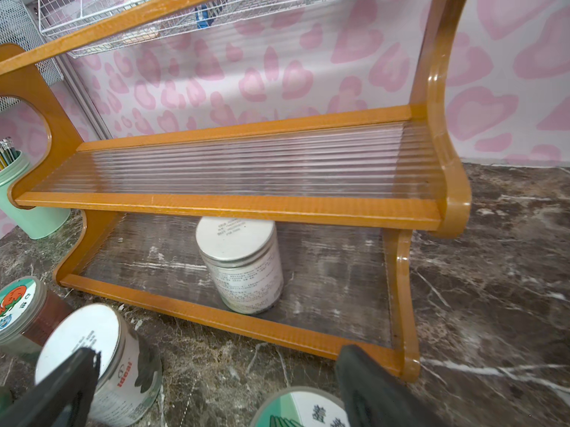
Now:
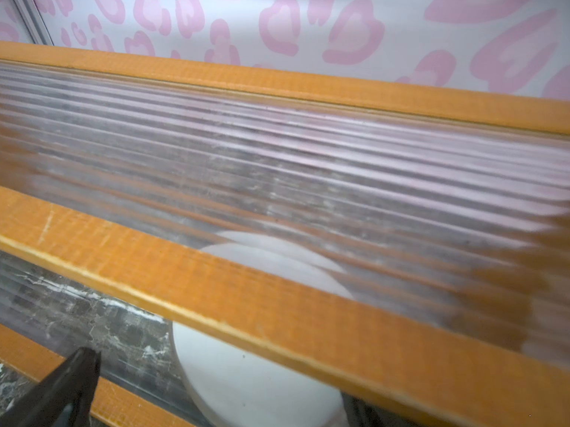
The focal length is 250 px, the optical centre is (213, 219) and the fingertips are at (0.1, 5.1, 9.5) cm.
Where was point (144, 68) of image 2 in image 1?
[177, 137]
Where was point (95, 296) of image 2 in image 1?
[165, 265]
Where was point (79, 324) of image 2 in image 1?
[159, 279]
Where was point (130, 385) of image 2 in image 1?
[192, 300]
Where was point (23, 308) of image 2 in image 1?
[127, 277]
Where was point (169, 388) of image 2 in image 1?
[214, 297]
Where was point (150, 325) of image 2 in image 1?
[199, 271]
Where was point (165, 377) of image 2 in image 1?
[211, 292]
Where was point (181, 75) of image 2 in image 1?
[198, 137]
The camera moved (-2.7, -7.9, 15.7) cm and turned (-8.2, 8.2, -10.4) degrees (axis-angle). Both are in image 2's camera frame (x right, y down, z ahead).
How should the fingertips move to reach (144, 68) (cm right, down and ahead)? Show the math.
Match in image 1: (177, 137)
Lens distortion: small, but non-square pixels can throw off triangulation
Estimated depth ≈ 17.2 cm
Right of the camera ≈ -4.8 cm
Down from the camera ≈ -9.7 cm
Offset = (right, down, depth) - fingertips = (-4.8, -9.7, 17.2) - (0.1, 5.1, 9.5) = (-4.9, -14.8, 7.7) cm
Between the fingers? no
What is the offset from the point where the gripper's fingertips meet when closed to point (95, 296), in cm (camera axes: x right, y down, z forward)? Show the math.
Match in image 1: (165, 265)
Lens distortion: small
Without the rotation = (165, 265) rotated by (8.2, -8.2, 10.4) degrees = (123, 217)
Disparity in y = 217 - 296 = -79 px
Pixels from centre = 217 - 219 = -2 px
Depth = (focal length × move down - pixels from centre × move ahead) / disparity = (250 × (-7.9) - (-2) × 15.7) / (-79) = (-1975 - (-31.4)) / (-79) = -1943.6 / (-79) = 24.6 cm
Right of the camera ≈ -11.7 cm
Down from the camera ≈ 7.1 cm
Offset = (right, down, depth) - fingertips = (-11.7, 7.1, 24.6) - (0.1, 5.1, 9.5) = (-11.8, 2.0, 15.1) cm
Between the fingers? no
